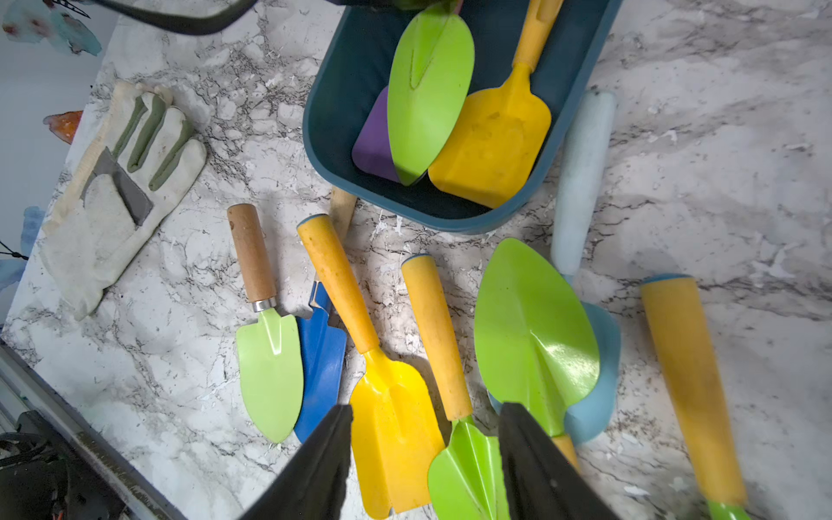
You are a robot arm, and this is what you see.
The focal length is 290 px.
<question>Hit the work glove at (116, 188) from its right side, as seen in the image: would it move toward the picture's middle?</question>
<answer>no</answer>
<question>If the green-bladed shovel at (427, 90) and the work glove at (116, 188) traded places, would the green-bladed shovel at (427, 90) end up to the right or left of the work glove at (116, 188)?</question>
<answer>left</answer>
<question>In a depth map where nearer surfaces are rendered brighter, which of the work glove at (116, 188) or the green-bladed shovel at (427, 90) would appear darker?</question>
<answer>the work glove</answer>
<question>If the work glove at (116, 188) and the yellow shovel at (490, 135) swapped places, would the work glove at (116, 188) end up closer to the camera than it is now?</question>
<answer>yes</answer>
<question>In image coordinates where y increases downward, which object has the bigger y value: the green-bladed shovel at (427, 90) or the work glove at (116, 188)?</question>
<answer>the work glove</answer>
